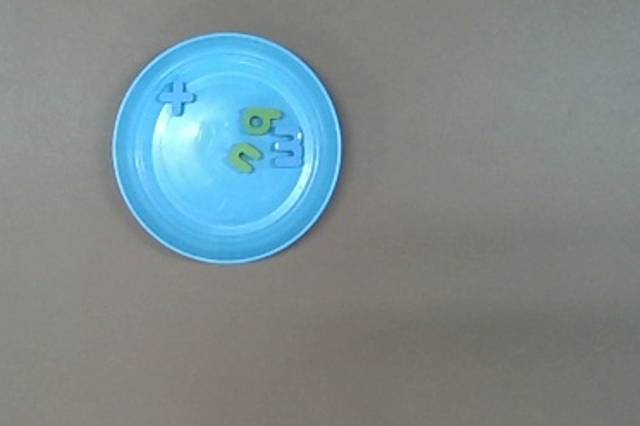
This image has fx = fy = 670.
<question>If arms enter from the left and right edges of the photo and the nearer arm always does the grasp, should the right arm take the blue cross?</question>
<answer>No.</answer>
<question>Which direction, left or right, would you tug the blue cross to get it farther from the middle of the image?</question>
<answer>Left.</answer>
